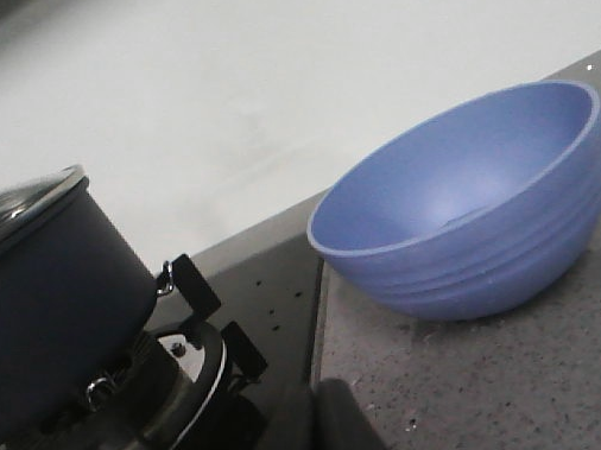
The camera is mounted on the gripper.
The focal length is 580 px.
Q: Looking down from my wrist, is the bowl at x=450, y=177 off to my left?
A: Nope.
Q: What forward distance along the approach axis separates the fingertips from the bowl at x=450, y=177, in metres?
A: 0.239
